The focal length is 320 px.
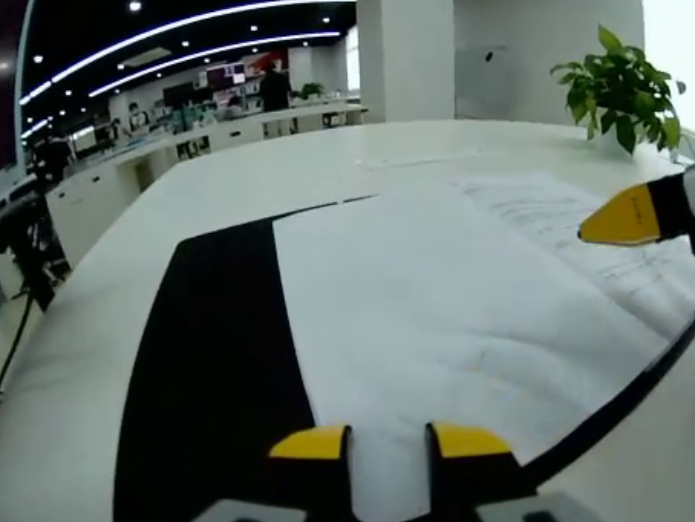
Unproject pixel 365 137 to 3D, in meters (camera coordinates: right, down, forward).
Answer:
(0.038, -0.309, 0.761)

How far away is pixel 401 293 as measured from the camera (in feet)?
0.63

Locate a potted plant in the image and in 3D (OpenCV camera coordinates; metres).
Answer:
(623, 95), at (0.656, -0.431, 0.491)

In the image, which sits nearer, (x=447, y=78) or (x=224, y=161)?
(x=224, y=161)

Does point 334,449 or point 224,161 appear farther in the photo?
point 224,161

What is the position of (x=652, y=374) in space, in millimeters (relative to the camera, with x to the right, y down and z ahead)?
(160, 59, 104)

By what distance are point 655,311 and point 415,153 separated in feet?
1.59

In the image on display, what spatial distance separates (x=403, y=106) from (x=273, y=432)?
113.88 inches

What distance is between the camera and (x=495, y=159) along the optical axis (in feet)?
1.61

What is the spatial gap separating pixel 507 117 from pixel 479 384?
331.6cm

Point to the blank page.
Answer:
(432, 309)

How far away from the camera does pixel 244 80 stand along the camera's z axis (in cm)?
424.8

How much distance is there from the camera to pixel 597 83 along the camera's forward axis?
54.4 cm

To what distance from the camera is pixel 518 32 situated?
219.4cm

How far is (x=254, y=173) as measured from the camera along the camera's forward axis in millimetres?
540

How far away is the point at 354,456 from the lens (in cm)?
10.8

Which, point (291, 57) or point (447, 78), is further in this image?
point (291, 57)

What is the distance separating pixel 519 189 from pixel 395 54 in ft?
8.60

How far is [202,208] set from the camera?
1.340 feet
